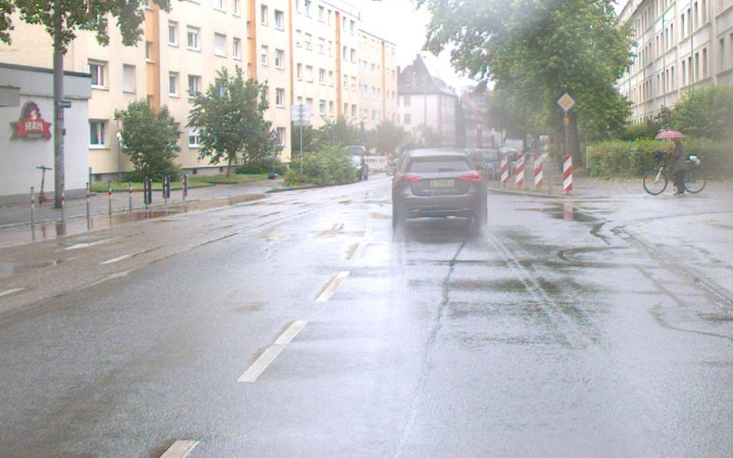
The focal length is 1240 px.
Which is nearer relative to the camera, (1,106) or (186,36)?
(1,106)

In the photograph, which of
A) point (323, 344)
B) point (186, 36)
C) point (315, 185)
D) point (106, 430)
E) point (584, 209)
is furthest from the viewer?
point (186, 36)

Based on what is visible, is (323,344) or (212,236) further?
(212,236)

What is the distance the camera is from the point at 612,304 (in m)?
36.7

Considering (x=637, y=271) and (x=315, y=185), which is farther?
(x=315, y=185)

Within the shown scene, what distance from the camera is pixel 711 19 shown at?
227ft

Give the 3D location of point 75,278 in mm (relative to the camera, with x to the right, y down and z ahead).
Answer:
(-3627, 569, 15947)

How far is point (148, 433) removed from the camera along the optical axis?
6.97m

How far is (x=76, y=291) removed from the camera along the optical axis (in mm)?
14174

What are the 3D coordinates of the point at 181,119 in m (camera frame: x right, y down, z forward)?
(-10.64, -6.06, 72.35)

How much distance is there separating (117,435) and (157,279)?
8.21m

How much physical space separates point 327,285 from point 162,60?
56766 millimetres

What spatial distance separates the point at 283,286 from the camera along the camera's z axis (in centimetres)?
1443

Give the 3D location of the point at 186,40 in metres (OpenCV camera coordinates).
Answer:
(-10.47, -10.52, 73.12)

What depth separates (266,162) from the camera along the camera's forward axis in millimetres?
80682

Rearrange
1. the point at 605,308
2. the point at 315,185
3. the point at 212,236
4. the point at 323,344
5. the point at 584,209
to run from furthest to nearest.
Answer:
the point at 315,185
the point at 605,308
the point at 584,209
the point at 212,236
the point at 323,344

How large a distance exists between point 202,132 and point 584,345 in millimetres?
39377

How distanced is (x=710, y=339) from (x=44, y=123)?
1439 inches

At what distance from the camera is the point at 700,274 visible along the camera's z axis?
50.3 feet

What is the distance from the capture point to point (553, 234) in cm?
3708

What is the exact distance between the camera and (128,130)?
204 feet

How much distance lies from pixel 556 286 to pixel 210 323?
1051 inches

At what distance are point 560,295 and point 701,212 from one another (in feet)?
38.9
